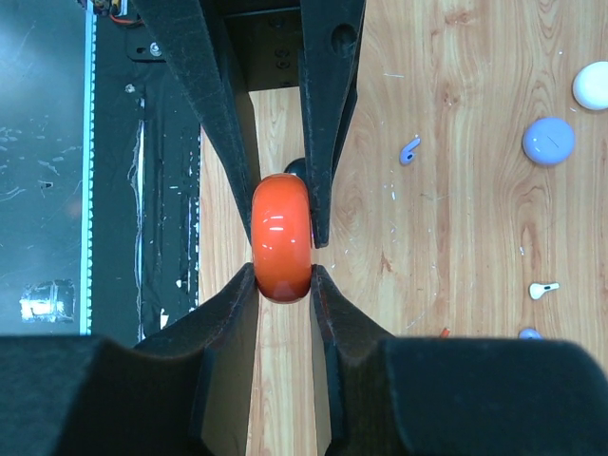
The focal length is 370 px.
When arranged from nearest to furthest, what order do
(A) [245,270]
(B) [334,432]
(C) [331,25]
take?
(B) [334,432] < (C) [331,25] < (A) [245,270]

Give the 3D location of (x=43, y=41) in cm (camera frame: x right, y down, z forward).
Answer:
(-28.7, -20.5, 40.6)

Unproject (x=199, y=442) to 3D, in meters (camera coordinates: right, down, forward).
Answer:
(-0.019, 0.041, 0.069)

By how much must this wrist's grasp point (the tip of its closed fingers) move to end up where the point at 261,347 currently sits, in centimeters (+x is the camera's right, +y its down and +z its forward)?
(-3.7, 11.3, 25.2)

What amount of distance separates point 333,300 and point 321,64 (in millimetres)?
74

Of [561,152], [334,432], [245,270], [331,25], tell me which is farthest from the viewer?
[561,152]

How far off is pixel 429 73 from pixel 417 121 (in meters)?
0.055

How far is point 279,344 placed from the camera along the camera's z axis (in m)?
0.401

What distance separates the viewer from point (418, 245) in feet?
1.317

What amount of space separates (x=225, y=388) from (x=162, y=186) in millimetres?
360

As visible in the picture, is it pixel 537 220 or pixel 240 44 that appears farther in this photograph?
pixel 537 220

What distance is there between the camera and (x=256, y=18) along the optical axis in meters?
0.134

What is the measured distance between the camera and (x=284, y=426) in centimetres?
39.9

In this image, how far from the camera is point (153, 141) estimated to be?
15.92 inches

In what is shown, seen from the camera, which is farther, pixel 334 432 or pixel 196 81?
pixel 196 81

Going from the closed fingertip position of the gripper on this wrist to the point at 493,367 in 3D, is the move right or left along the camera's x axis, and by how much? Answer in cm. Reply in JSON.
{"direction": "right", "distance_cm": 2.3}

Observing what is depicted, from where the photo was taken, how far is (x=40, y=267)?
0.402 meters

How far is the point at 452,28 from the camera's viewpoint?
40.5cm

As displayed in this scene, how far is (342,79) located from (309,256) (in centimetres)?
6.1

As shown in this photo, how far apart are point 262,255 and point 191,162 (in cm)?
31.0

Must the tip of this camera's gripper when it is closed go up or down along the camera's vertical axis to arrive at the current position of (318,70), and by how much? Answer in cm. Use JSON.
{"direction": "up", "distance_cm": 6.9}

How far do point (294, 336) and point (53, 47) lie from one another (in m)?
0.416

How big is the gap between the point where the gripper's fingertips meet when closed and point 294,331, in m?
0.269

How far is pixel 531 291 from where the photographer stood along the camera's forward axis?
39.3 cm

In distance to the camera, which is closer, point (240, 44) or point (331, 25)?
point (331, 25)

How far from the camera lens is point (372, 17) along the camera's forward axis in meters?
0.406

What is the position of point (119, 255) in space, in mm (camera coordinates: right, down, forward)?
(-199, 32, 401)
